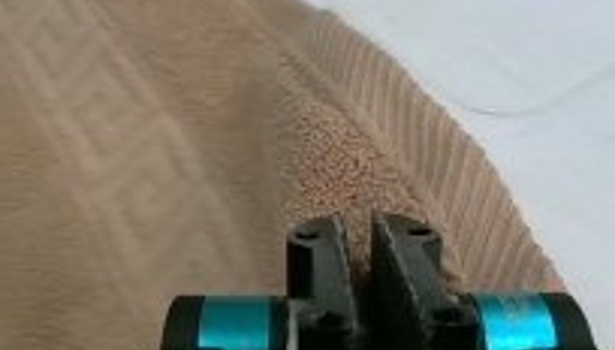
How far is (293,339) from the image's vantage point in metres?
0.08

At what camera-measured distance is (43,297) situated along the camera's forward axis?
0.20m

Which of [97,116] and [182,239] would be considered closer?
[182,239]

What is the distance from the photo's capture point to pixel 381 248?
10.8cm

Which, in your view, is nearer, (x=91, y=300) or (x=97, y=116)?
(x=91, y=300)

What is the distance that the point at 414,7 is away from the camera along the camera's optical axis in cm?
27.8

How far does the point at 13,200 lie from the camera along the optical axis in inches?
8.89

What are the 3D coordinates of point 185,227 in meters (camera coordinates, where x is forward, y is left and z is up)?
(0.205, 0.039, -0.017)

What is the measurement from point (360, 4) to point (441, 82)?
0.06 m

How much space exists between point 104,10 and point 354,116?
14.1 centimetres

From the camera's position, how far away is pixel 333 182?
0.16 metres

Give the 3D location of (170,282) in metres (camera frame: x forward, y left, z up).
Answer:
(0.194, 0.041, -0.032)

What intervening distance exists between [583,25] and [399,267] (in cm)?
20.1

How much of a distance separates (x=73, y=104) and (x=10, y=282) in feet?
0.25

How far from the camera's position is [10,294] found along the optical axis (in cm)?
20.1

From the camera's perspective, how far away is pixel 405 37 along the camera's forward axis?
10.53 inches

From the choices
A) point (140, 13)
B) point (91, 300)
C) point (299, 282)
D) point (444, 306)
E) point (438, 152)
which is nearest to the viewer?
point (444, 306)

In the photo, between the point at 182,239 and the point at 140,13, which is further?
the point at 140,13

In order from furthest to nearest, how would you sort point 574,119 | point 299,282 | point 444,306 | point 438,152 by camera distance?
point 574,119, point 438,152, point 299,282, point 444,306

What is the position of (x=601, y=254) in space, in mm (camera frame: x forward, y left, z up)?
(195, -87, -24)

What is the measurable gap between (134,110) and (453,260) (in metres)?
0.14

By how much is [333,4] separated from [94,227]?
0.464ft

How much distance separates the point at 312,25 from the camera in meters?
0.22
